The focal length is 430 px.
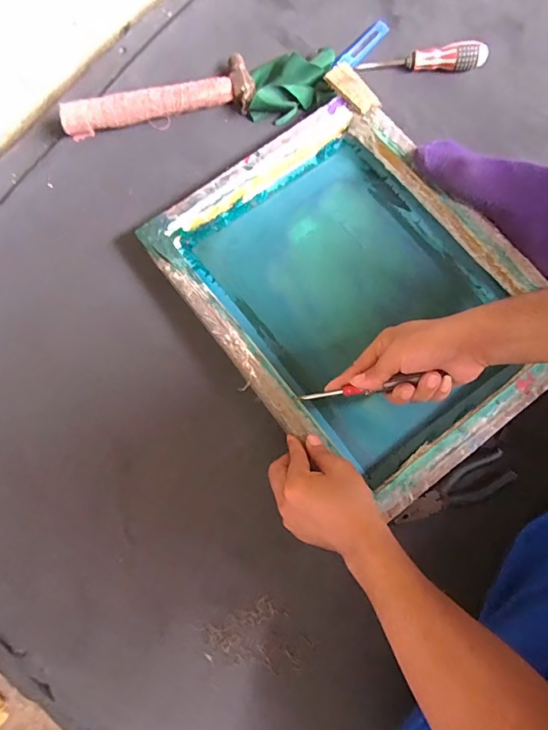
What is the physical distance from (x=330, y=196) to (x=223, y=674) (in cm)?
58.9

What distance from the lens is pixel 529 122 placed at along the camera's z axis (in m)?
0.606

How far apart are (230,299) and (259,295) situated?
1.53 inches

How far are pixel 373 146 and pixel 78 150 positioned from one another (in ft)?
1.312

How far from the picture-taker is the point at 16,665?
1.420 feet

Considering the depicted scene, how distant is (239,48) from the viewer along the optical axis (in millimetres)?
674

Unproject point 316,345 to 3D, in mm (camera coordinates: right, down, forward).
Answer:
(56, -24, 553)

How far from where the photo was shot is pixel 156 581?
0.472 metres

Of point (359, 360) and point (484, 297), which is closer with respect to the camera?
point (359, 360)

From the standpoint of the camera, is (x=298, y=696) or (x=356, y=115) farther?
(x=356, y=115)

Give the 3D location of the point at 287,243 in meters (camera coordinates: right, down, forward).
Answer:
(0.019, -0.161, 0.584)

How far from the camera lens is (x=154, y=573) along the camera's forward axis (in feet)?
1.559

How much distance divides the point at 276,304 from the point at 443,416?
252mm

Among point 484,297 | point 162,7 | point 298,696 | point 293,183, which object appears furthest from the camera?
point 162,7

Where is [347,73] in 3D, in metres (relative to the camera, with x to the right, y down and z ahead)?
(0.098, -0.382, 0.586)

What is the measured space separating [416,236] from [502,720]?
0.512 m

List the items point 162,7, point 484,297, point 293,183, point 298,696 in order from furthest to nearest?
point 162,7 → point 293,183 → point 484,297 → point 298,696

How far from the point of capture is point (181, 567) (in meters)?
0.478

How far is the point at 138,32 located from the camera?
2.210 feet

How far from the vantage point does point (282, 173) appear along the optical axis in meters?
0.602

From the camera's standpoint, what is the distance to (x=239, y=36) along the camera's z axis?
2.223 ft

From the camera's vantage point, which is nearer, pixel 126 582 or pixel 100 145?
pixel 126 582

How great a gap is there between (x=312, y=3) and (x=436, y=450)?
0.668m
